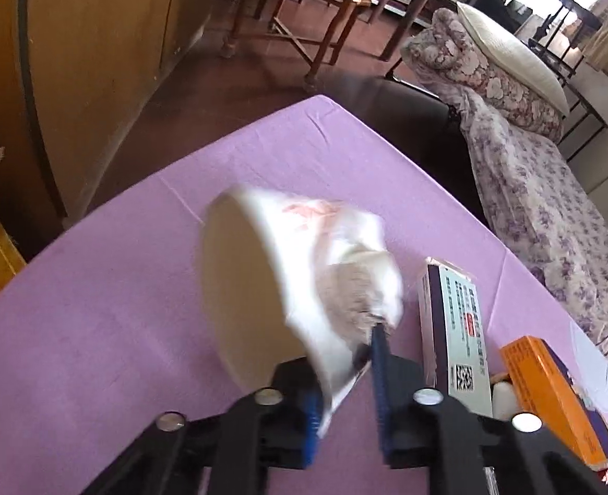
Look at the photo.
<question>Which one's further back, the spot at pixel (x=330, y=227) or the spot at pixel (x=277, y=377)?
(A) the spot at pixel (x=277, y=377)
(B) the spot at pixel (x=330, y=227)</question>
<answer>B</answer>
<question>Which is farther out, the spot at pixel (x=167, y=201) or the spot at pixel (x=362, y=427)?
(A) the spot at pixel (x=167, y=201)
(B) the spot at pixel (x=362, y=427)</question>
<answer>A</answer>
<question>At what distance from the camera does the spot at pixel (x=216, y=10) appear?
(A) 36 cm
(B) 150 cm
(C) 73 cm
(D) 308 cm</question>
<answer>B</answer>
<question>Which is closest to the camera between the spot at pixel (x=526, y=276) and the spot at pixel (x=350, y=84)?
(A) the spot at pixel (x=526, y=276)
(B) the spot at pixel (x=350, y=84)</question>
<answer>A</answer>
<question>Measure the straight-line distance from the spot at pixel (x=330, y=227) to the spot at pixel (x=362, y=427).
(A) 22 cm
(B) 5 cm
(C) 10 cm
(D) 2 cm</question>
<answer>C</answer>
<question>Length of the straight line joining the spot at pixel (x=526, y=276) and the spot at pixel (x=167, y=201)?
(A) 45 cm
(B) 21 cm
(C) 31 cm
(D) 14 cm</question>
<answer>C</answer>
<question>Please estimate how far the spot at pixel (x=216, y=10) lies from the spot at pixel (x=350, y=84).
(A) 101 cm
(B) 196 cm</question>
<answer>A</answer>
